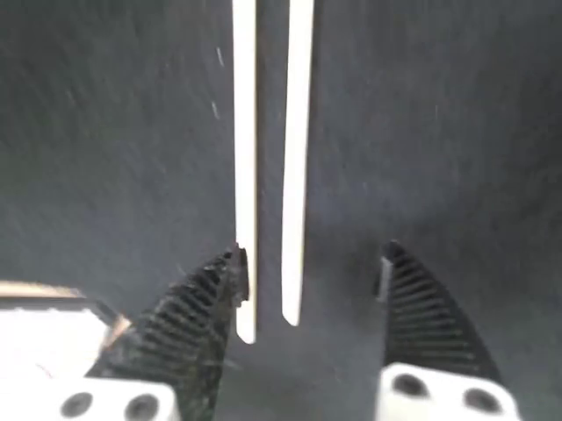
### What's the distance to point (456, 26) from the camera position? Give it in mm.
Roughly 113mm

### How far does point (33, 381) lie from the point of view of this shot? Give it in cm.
Roughly 19.0cm

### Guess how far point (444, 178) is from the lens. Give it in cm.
Roughly 13.4cm

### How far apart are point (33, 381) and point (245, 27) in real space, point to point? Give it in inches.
Roughly 7.4in

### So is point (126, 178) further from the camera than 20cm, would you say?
No

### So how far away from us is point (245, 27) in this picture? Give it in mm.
Roughly 114mm

